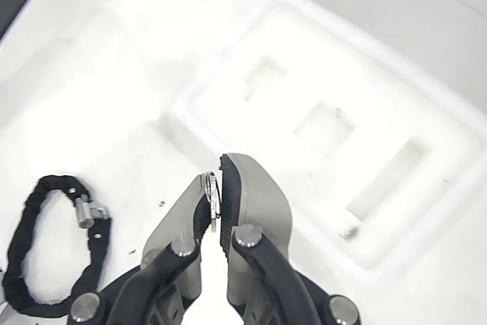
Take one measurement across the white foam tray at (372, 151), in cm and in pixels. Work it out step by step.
Physical span ≈ 30.7 cm
Opposite edges: (218, 51), (449, 217)
Span in pixels = √((449 - 218)² + (217 - 51)²) = 284 px
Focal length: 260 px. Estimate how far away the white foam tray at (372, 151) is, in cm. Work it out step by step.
Depth = focal length × physical span / span in pixels = 260 × 30.7 / 284 = 28.1 cm
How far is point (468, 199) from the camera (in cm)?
26.1
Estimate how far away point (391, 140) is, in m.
0.26
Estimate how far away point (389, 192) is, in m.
0.26
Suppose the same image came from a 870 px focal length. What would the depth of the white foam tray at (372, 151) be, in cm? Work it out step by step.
Depth = focal length × physical span / span in pixels = 870 × 30.7 / 284 = 94.0 cm
